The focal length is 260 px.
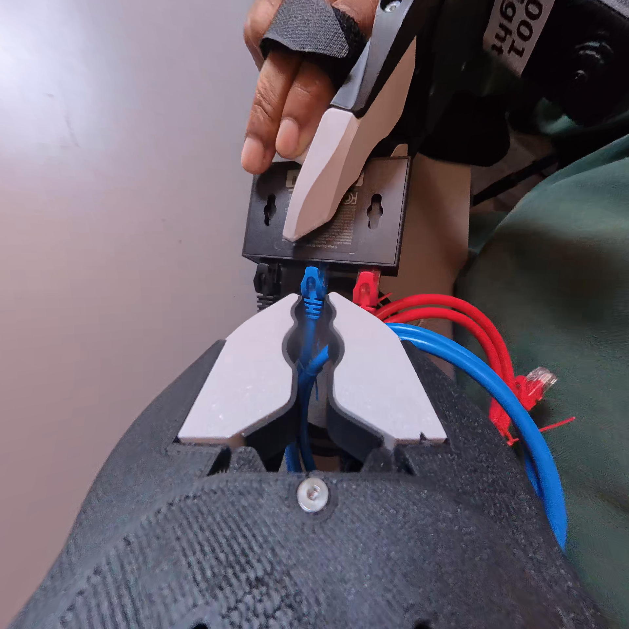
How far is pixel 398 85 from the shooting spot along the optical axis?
0.112 metres

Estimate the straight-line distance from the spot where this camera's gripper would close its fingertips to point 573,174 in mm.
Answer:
276

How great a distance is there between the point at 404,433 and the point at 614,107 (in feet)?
0.547

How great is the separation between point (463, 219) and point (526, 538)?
0.298 meters

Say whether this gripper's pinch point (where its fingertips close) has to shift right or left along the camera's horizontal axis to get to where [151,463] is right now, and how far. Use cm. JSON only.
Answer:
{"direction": "left", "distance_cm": 3.6}

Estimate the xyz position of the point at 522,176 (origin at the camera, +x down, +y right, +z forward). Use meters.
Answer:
(-0.332, 0.498, 0.633)

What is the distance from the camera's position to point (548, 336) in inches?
7.96

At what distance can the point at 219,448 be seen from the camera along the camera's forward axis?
62 mm

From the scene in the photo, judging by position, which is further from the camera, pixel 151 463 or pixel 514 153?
pixel 514 153

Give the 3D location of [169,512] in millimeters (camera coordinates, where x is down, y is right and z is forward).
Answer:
(35, -26, 47)

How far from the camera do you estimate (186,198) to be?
161 mm

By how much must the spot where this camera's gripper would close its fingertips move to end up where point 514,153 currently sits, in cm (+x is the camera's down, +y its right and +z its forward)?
(-75.4, 94.8, 110.4)

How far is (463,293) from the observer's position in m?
0.250

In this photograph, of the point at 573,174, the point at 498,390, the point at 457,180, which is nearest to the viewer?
the point at 498,390

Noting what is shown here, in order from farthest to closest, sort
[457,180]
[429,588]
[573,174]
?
[457,180] → [573,174] → [429,588]

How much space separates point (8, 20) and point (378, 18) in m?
0.187

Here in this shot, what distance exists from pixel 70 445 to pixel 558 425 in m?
0.293

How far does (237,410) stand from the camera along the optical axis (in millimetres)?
70

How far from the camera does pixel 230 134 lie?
0.587 ft

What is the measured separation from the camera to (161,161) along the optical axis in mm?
157

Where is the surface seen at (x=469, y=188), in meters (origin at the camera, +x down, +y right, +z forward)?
(-0.140, 0.171, 0.292)

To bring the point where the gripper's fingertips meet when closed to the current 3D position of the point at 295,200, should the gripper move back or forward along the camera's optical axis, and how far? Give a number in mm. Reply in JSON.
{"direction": "back", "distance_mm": 26}

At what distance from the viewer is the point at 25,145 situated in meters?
0.131

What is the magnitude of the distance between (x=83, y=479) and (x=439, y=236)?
0.312 m

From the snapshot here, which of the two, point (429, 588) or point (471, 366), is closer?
point (429, 588)

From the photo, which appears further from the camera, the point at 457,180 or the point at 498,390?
the point at 457,180

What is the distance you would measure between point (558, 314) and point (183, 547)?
0.263 m
